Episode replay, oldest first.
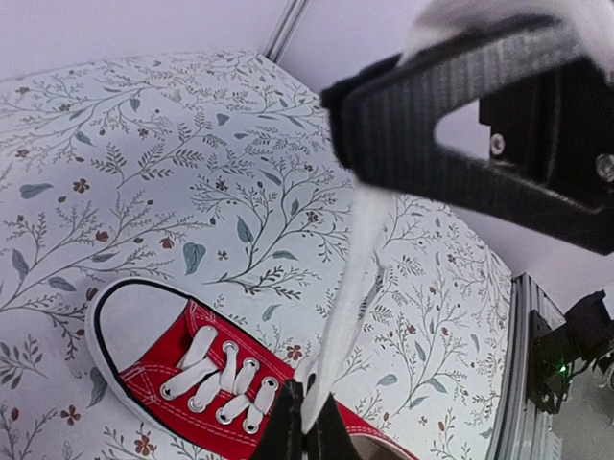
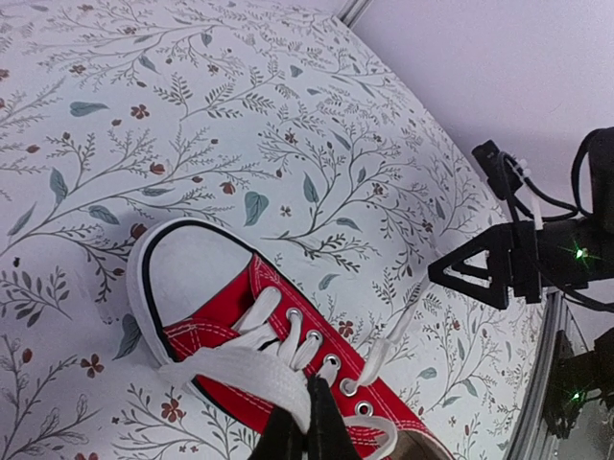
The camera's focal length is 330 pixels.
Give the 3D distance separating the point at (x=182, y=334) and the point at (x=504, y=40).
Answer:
0.631 m
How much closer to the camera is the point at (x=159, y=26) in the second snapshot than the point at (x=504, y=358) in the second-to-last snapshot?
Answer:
0.062 m
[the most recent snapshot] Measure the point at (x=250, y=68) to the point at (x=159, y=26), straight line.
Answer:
0.120 m
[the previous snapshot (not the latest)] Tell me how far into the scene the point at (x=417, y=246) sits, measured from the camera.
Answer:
0.428 m
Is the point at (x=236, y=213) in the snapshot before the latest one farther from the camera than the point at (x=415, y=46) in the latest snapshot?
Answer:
No
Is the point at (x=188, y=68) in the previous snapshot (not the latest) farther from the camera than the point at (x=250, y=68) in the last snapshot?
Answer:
Yes
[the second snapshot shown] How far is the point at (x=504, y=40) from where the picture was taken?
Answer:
0.436 m
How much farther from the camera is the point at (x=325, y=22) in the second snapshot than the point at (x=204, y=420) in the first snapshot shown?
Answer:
0.389 m
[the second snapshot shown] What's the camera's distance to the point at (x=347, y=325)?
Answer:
0.235 m
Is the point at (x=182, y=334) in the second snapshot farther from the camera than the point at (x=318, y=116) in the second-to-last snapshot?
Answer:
No
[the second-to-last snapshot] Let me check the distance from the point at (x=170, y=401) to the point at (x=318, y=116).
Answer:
0.506 m
